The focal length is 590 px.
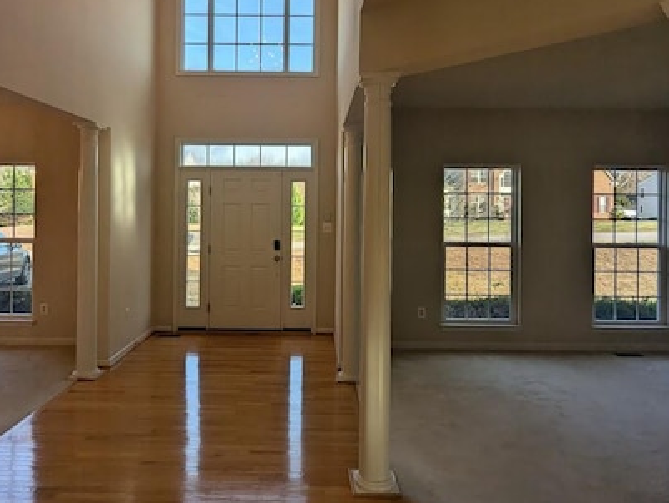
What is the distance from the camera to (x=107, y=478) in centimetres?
332

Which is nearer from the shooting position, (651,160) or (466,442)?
(466,442)

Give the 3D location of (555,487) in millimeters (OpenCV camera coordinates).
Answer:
(1186, 1260, 3356)

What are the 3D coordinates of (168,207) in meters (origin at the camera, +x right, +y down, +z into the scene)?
(-2.03, -0.55, 7.11)

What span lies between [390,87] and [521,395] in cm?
301

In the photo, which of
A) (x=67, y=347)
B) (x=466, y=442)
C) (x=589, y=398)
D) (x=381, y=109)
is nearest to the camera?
(x=381, y=109)

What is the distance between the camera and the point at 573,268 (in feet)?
21.4

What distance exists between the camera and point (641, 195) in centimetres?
664

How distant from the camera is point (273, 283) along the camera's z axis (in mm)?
7278

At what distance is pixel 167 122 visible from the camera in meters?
7.08

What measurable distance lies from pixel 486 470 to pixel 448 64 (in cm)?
230

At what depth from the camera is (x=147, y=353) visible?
613 cm

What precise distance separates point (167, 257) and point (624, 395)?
5032mm

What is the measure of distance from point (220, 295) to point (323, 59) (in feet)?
10.5

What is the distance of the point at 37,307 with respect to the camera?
6386mm

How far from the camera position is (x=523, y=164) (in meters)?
6.45

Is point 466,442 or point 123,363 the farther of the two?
point 123,363

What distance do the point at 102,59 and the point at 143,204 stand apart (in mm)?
1892

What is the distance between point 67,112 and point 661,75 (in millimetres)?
4629

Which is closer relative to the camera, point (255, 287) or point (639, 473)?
point (639, 473)

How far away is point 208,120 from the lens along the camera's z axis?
711cm

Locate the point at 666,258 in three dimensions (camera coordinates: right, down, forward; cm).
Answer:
(361, 6, 660)

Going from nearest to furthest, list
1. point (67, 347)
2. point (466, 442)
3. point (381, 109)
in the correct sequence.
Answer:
point (381, 109), point (466, 442), point (67, 347)
